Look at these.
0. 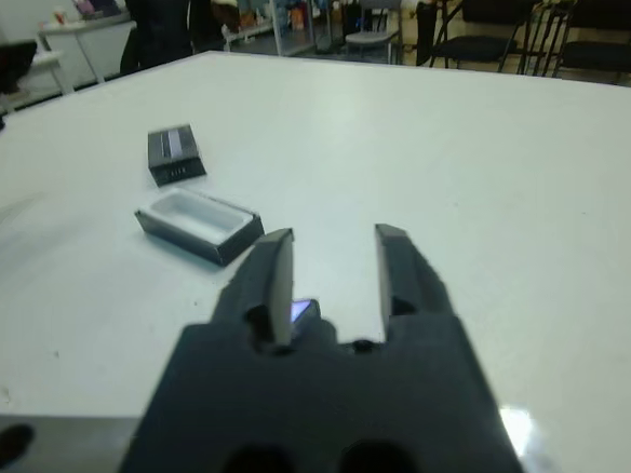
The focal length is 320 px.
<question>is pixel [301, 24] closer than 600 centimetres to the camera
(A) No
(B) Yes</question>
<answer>B</answer>
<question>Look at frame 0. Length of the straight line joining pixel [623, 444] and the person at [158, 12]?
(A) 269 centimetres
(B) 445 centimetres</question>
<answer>A</answer>
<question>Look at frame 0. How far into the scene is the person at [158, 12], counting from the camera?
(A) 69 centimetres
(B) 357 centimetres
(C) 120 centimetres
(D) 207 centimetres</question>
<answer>D</answer>
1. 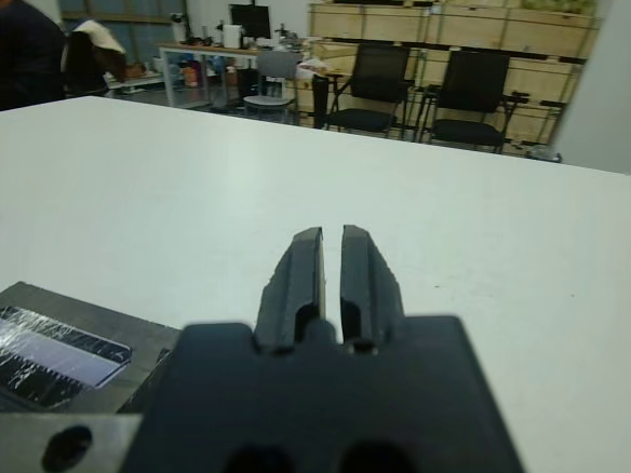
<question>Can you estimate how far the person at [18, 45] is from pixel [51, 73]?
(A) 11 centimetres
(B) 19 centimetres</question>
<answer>B</answer>
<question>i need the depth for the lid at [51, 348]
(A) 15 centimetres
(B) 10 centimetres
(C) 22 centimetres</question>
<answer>A</answer>
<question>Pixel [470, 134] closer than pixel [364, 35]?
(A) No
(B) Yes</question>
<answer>B</answer>
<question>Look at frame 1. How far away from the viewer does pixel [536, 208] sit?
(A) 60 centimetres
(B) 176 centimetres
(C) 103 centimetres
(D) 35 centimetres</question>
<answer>D</answer>
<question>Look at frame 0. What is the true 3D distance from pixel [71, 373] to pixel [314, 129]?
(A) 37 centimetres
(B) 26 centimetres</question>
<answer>A</answer>
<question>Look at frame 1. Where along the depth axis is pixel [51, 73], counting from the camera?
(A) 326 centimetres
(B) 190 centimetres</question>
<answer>B</answer>
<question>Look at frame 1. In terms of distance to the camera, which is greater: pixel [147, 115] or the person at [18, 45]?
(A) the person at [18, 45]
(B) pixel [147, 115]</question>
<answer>A</answer>
